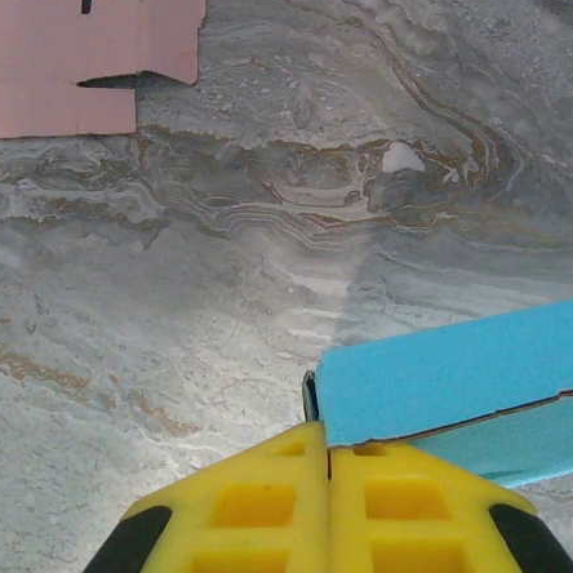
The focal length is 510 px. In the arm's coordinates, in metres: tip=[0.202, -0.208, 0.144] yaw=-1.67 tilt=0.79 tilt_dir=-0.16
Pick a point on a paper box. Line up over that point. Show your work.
Paper box: at (529, 395)
Going straight down, the gripper lands at: (311, 448)
Gap right in the image ≈ 0.036 m
Gap up in the image ≈ 0.010 m
Image right, in the arm's axes = (cos(yaw), sin(yaw)) = (cos(-1.67), sin(-1.67)) = (-0.099, -0.995)
Image up, in the arm's axes = (-sin(yaw), cos(yaw)) = (0.995, -0.099)
Move = gap right * image right + gap up * image up = 0.036 * (-0.099, -0.995) + 0.010 * (0.995, -0.099) = (0.006, -0.037) m
Goal = tip + move = (0.202, -0.208) + (0.006, -0.037) = (0.208, -0.245) m
Length of the move = sqrt(0.006^2 + (-0.037)^2) = 0.037 m
Already lined up (within 0.02 m)? 0.037 >= 0.02, so no
